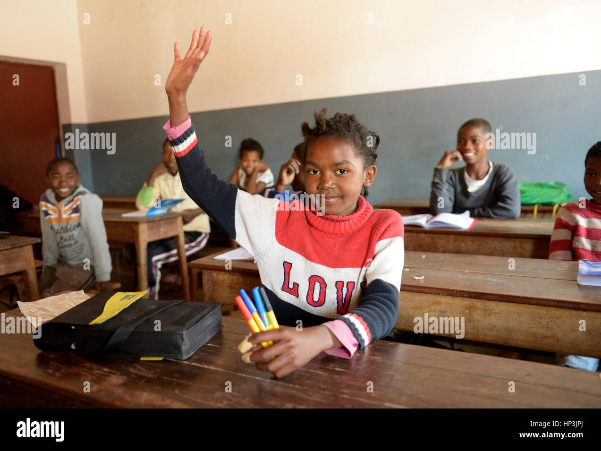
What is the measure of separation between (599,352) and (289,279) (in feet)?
2.83

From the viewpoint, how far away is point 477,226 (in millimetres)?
2296

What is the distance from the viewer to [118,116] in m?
5.38

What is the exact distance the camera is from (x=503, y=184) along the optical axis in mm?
2680

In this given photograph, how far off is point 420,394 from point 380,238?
0.48 meters

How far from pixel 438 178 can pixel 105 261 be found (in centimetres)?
210

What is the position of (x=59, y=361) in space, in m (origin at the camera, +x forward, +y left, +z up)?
(0.90, 0.50, -0.28)

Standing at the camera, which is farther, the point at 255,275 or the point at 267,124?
the point at 267,124

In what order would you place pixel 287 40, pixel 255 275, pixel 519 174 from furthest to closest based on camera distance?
pixel 287 40, pixel 519 174, pixel 255 275

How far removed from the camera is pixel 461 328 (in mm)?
1347

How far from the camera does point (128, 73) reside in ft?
17.3

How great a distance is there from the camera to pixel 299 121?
4.24 metres

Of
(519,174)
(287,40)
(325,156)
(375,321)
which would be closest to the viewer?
(375,321)

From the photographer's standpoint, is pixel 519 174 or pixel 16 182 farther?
pixel 16 182

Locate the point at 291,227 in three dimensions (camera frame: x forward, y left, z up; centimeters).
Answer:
(124, 3, -1)

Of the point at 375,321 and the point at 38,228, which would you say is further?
the point at 38,228

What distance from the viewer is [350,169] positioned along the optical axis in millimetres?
1202

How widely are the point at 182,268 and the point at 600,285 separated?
8.83 ft

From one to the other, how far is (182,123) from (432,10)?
321 centimetres

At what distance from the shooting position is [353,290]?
1140 millimetres

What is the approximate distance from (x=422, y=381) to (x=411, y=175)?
3228 millimetres

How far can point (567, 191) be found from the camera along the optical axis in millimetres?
3060

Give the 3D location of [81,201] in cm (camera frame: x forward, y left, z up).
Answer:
(253, 129, 14)
